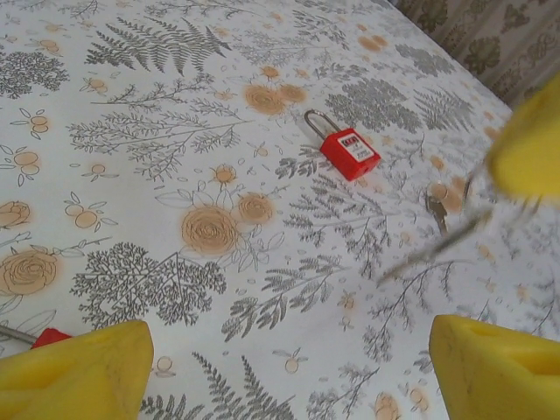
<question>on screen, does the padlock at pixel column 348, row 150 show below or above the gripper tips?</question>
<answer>The padlock at pixel column 348, row 150 appears above the gripper tips in the 2D image.</answer>
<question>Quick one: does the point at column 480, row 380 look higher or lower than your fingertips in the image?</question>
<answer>The point at column 480, row 380 is lower in the image.</answer>
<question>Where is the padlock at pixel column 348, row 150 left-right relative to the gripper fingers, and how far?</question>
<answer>Probably 5.8 centimeters to the right.</answer>
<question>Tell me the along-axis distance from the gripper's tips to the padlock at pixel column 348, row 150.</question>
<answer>Roughly 24.1 centimeters ahead of the tips.</answer>
